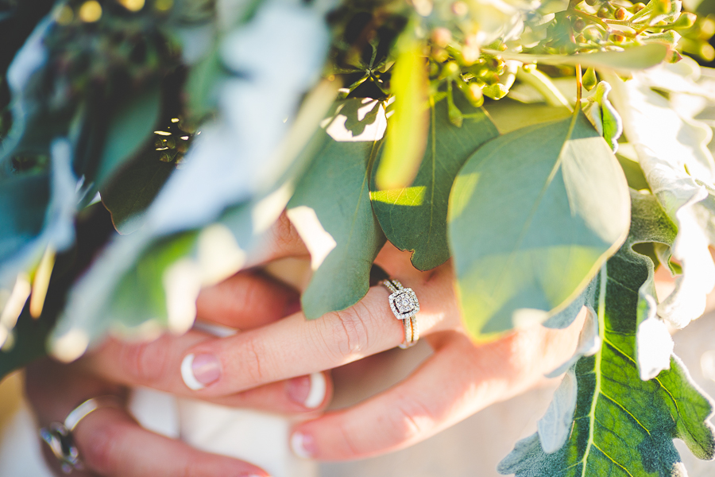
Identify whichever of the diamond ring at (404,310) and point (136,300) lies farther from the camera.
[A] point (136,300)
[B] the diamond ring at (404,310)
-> [B] the diamond ring at (404,310)
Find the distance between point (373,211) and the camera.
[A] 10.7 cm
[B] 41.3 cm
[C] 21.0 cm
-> [A] 10.7 cm
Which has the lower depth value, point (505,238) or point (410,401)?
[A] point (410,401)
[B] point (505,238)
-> [B] point (505,238)
